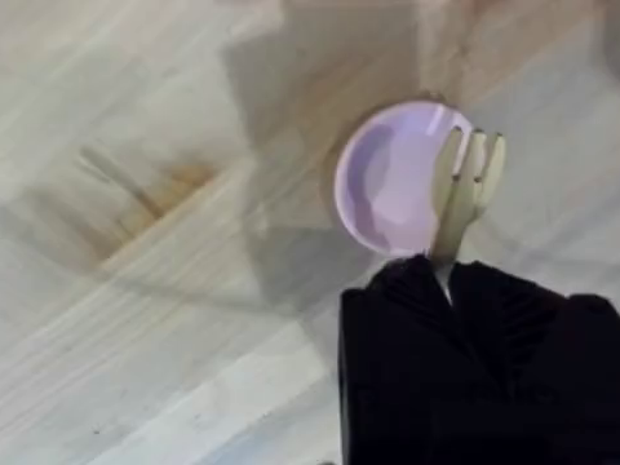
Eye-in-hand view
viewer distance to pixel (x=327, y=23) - 21 centimetres
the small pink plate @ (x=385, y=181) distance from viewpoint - 24 centimetres
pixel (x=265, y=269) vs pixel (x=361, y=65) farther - Pixel (x=265, y=269)
